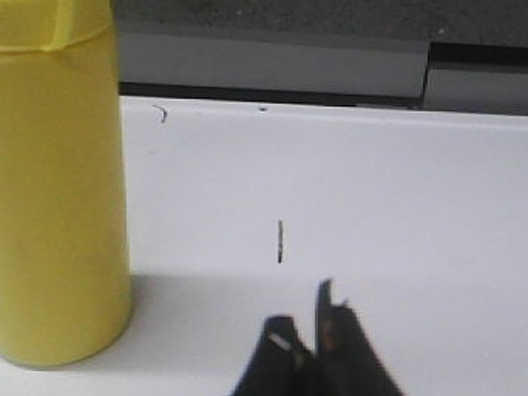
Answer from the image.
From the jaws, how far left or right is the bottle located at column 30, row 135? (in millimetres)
Something like 95 mm to the left.
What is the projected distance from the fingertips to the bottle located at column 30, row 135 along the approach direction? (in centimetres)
Looks like 14.8 cm.
